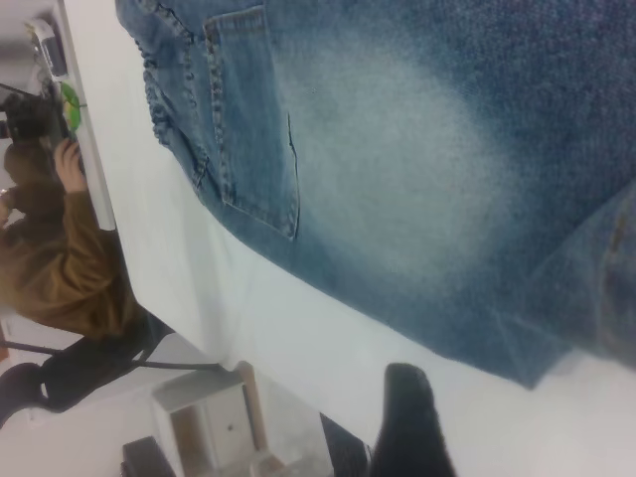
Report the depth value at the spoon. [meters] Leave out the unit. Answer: No spoon in this image
The spot at pixel (89,426) — depth, in meters? Leave out the unit. Answer: 3.3
Check if the spot at pixel (317,238) is closer to camera than the spot at pixel (213,455). Answer yes or no. Answer: Yes
Can the camera see the brown sleeve right now? Answer yes or no. Answer: Yes
